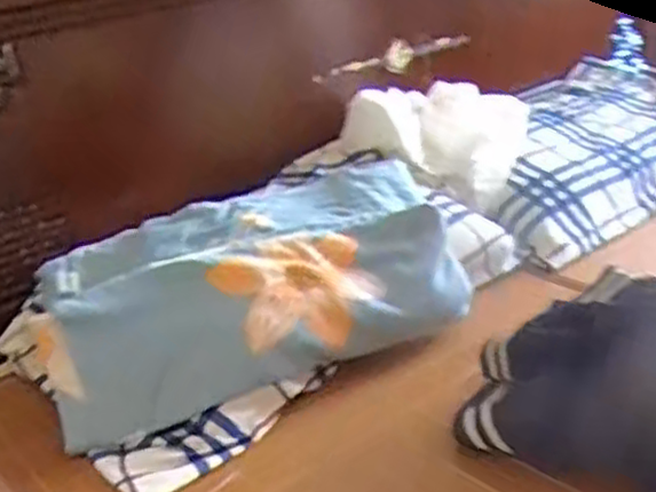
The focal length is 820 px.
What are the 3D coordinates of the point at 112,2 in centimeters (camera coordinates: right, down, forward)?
(-30.5, -34.4, 115.8)

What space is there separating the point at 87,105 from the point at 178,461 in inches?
21.54

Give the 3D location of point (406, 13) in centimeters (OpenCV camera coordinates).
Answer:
(16.1, -47.5, 166.2)

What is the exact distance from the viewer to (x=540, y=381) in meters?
0.784

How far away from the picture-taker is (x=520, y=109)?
1.285 metres

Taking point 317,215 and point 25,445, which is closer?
point 25,445

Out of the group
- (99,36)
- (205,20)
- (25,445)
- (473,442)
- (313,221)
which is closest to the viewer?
(473,442)

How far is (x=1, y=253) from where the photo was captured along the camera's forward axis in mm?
1014

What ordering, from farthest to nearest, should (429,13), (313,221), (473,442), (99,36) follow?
(429,13), (99,36), (313,221), (473,442)

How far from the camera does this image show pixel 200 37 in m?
1.324

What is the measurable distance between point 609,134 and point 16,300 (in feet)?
3.134

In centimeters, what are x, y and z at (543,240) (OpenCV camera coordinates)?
(29.8, -0.7, 112.5)

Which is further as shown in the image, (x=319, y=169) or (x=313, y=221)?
(x=319, y=169)

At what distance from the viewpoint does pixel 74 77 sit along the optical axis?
3.631ft

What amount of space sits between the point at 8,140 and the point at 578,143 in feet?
2.814

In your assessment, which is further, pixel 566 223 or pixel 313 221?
pixel 566 223

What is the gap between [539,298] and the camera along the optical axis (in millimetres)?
1072

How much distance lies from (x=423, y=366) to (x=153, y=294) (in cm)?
31.2

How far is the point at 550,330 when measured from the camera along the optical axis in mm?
795

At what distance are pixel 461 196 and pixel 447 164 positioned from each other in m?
0.051

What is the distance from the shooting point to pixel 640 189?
48.99 inches

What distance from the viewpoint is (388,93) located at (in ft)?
4.174

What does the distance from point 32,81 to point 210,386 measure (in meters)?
0.465
